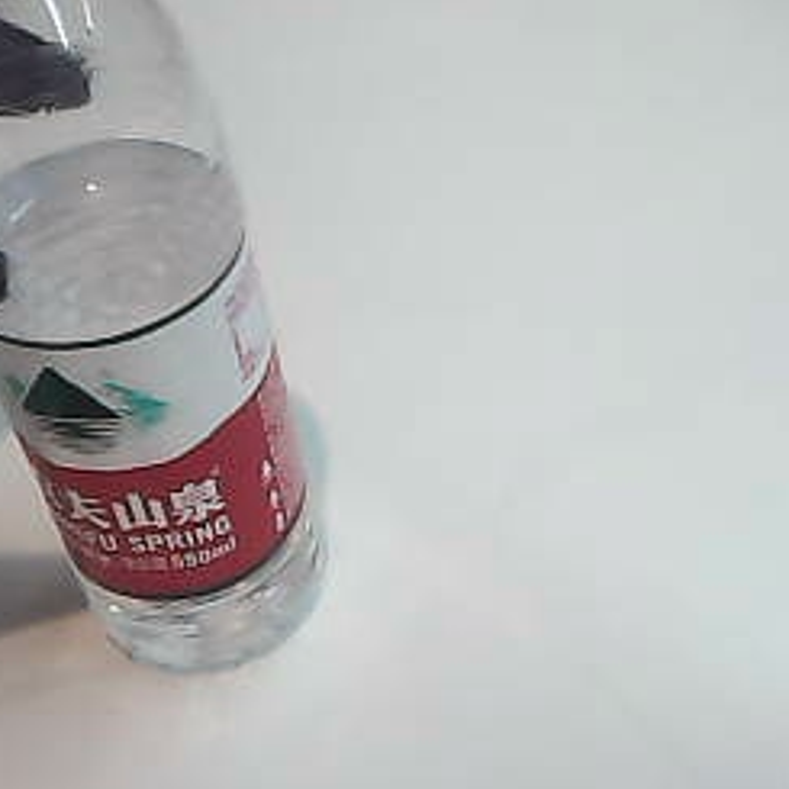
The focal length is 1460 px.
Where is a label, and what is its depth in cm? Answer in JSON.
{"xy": [159, 442], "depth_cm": 30.6}
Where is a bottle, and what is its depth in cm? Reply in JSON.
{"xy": [59, 130], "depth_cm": 25.6}
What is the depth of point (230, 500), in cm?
33.1
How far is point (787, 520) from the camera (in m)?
0.41
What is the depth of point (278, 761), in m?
0.37
